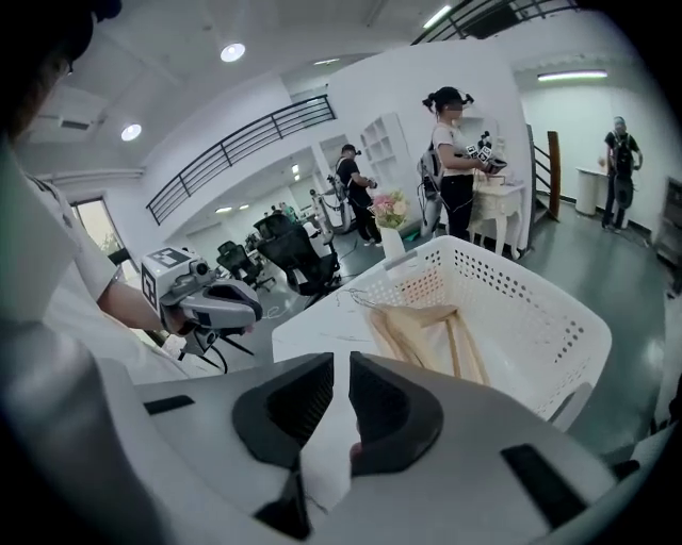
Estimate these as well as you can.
How far back from the lens is the spot at pixel (321, 325)?
Around 1.9 ft
Estimate how far from the lens the spot at pixel (356, 143) is.
Around 10.0 ft
What's the depth to the spot at pixel (313, 186)?
Around 14.7 ft
Please tell me the depth of the spot at pixel (244, 356) as seen from the camera.
Around 5.5 ft
Estimate the distance from the camera to the spot at pixel (273, 248).
Around 4.2 ft
